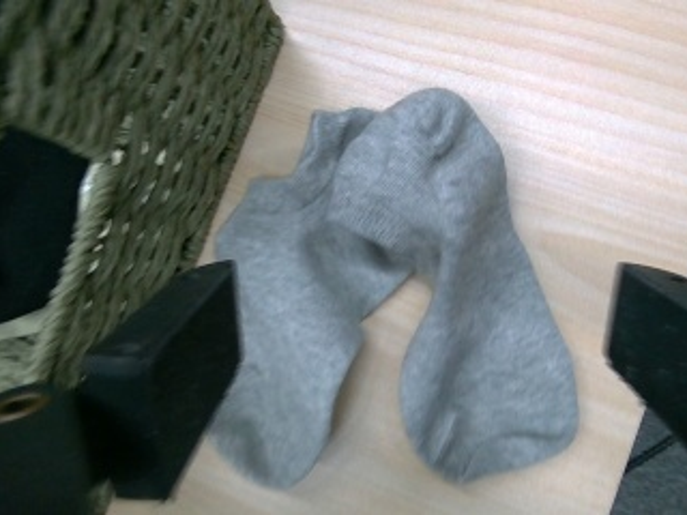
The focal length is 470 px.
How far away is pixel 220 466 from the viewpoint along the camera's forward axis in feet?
0.667

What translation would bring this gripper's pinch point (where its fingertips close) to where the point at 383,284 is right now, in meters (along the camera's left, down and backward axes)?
(0.001, 0.005, -0.082)

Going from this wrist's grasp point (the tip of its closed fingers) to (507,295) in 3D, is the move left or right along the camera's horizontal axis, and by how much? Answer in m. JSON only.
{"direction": "right", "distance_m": 0.048}

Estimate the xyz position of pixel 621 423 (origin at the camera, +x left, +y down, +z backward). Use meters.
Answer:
(-0.108, 0.064, -0.171)

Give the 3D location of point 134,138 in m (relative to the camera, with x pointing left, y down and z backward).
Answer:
(0.064, -0.036, -0.148)

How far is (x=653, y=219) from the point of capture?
0.174 metres

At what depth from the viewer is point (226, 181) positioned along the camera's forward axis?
8.25 inches

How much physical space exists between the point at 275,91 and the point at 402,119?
6.9 centimetres

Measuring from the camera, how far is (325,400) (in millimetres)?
184

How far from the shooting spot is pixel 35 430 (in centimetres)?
5.7

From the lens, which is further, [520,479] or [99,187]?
[520,479]

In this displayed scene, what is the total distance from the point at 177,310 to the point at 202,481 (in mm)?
159

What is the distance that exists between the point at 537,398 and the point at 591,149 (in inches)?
4.01

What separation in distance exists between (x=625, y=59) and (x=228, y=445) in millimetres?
229

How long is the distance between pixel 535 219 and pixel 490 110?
0.049m

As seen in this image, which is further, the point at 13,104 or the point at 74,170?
the point at 74,170

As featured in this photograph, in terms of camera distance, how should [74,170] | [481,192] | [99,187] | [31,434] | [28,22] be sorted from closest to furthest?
1. [31,434]
2. [28,22]
3. [99,187]
4. [481,192]
5. [74,170]

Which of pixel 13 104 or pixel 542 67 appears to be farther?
pixel 542 67

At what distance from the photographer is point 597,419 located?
0.173m

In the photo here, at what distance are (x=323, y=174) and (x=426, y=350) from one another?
0.272ft

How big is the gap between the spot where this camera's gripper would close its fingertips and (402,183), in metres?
0.069

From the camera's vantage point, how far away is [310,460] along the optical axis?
0.188 meters

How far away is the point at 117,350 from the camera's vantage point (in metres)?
0.065

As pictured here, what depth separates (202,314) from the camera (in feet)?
0.255

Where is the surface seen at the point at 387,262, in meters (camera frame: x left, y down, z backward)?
(-0.019, 0.002, -0.192)

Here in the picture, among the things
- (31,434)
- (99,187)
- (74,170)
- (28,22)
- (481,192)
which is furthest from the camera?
(74,170)

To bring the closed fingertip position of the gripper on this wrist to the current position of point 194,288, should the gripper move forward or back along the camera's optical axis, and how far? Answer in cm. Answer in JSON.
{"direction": "back", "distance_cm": 2.8}
